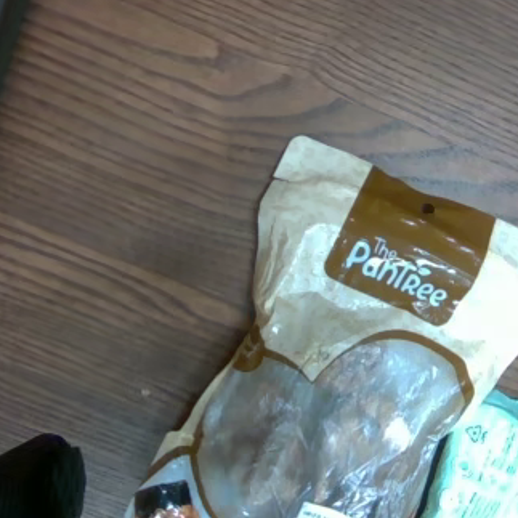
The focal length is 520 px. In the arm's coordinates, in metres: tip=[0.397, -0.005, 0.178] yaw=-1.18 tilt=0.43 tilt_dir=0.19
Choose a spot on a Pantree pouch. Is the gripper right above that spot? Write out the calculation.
Pantree pouch: at (403, 286)
Where the gripper would land: (296, 343)
Gap right in the picture ≈ 0.052 m
Gap up in the picture ≈ 0.026 m
Picture right, in the arm's axes = (cos(yaw), sin(yaw)) = (cos(-1.18), sin(-1.18)) = (0.381, -0.925)
Picture up, in the arm's axes = (-sin(yaw), cos(yaw)) = (0.925, 0.381)
Move = gap right * picture right + gap up * picture up = 0.052 * (0.381, -0.925) + 0.026 * (0.925, 0.381) = (0.044, -0.038) m
Goal = tip + move = (0.397, -0.005) + (0.044, -0.038) = (0.441, -0.043) m
Length of the move = sqrt(0.044^2 + (-0.038)^2) = 0.058 m
Lined up (within 0.02 m)? 0.058 >= 0.02, so no
